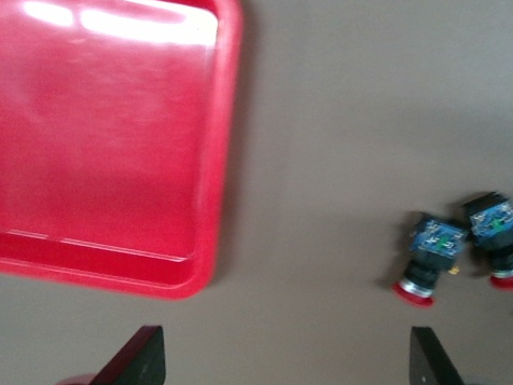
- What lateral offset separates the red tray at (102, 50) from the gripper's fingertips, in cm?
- The side-to-side move that centers the gripper on the red tray at (102, 50) is 15.7 cm left.
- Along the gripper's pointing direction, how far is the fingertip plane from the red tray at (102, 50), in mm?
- Looking down the gripper's axis, the fingertips are behind the red tray at (102, 50) by 178 mm.
